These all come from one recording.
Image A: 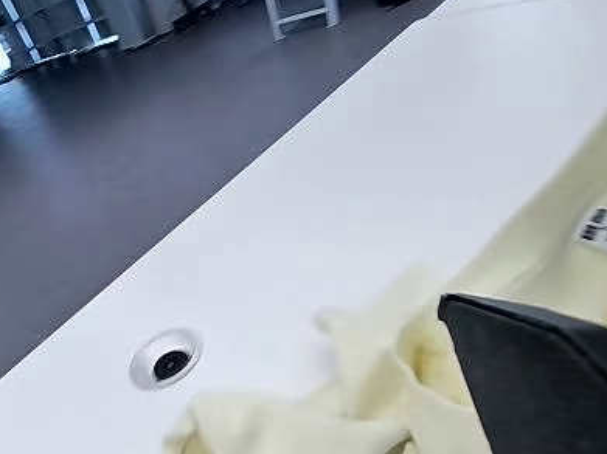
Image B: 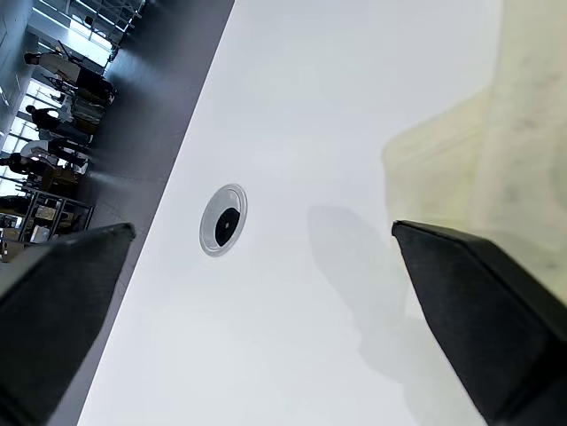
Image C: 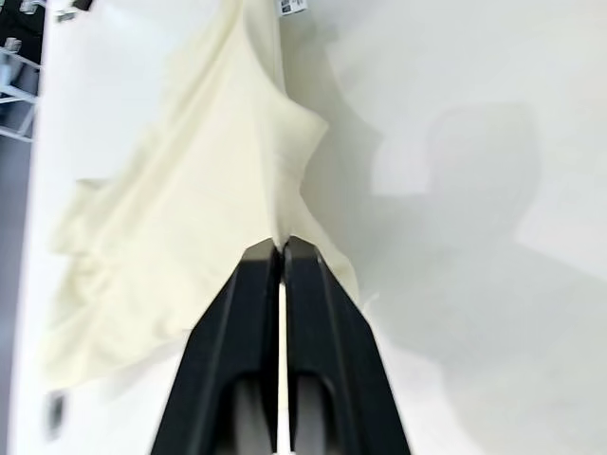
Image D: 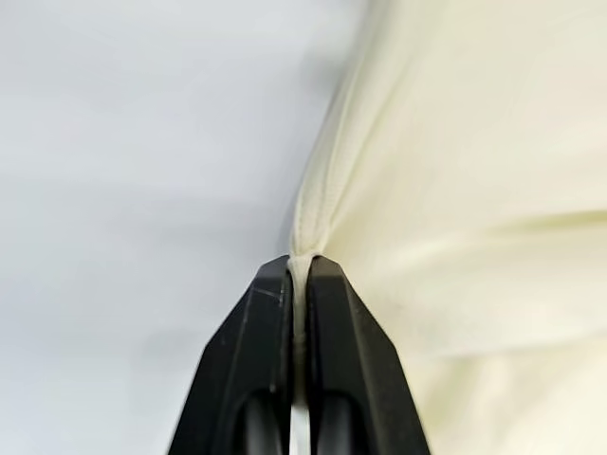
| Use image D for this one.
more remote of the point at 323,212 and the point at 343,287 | The point at 323,212 |
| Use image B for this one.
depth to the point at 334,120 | 20.2 centimetres |
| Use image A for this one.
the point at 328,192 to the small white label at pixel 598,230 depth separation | 28.5 centimetres |
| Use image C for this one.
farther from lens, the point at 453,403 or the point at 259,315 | The point at 453,403 |
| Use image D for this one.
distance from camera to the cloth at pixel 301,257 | 8.5 centimetres |
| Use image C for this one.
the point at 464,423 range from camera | 11.5 centimetres |
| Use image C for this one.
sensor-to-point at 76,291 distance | 28.5 centimetres |
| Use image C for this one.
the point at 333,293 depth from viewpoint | 6.7 centimetres |
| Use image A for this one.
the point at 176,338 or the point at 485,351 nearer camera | The point at 485,351 |
